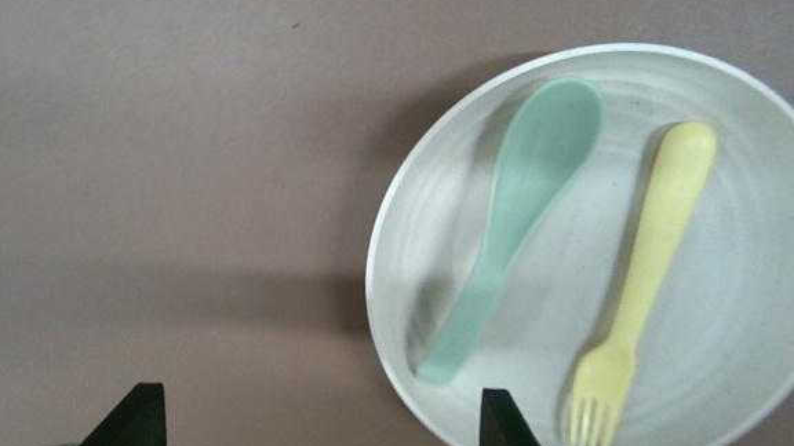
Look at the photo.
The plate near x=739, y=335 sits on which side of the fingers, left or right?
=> right
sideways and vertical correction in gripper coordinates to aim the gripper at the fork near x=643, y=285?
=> right by 14.0 cm, then up by 2.4 cm
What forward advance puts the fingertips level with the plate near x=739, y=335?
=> 8.7 cm
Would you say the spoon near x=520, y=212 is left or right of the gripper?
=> right
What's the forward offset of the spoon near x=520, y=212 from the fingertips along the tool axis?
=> 7.1 cm
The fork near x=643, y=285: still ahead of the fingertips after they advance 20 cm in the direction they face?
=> no
